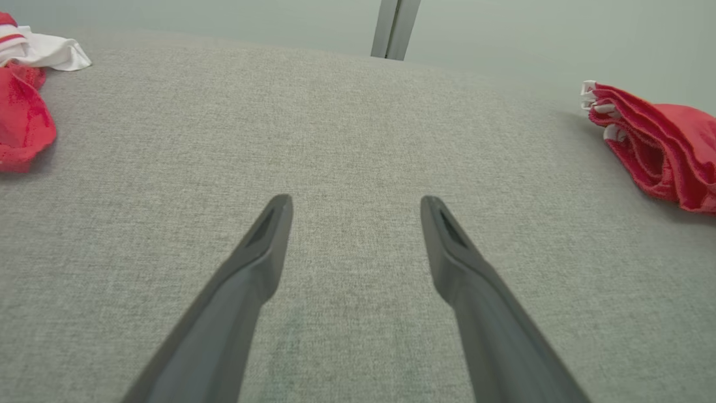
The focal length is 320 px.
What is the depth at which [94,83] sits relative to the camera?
9.11 inches

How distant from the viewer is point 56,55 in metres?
0.231

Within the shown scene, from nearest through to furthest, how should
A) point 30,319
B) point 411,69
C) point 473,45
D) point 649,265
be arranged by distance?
point 30,319 → point 649,265 → point 411,69 → point 473,45

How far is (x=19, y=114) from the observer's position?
0.598 feet

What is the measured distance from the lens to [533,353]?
0.061m

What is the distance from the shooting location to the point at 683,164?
0.770 ft

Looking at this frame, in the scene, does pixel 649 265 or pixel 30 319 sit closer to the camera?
pixel 30 319

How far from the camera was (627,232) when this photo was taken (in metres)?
0.221

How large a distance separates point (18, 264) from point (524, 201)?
0.931 ft

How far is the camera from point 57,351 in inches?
4.62

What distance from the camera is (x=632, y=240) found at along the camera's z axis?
0.217m

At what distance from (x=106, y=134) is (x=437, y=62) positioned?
2.188 feet

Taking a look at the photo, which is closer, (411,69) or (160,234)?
(160,234)

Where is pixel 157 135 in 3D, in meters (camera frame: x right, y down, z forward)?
(-0.132, -0.044, 0.201)

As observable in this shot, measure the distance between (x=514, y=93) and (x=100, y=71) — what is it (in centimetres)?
41.2

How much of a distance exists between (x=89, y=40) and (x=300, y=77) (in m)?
0.215

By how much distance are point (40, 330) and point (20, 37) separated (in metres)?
0.236

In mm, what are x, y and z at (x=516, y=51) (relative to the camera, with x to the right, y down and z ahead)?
(357, -338, 702)

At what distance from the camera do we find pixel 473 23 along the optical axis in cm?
65.1

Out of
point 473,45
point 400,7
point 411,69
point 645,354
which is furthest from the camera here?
point 473,45

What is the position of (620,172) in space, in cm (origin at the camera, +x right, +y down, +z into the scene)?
(22.7, -2.5, 27.4)

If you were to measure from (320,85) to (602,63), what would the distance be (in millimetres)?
799
